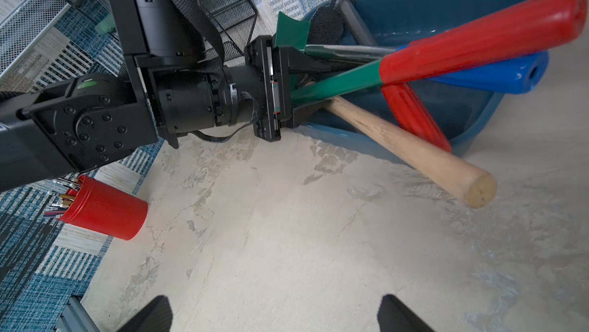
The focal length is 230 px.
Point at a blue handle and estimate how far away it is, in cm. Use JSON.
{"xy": [513, 75], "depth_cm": 14.6}
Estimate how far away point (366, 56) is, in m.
0.263
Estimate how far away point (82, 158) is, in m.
0.184
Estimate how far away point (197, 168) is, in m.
0.578
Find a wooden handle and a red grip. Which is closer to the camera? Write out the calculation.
Wooden handle: at (461, 178), depth ≈ 14.8 cm
Red grip: at (538, 25), depth ≈ 12.4 cm
Depths: 12.4 < 14.8
Answer: red grip
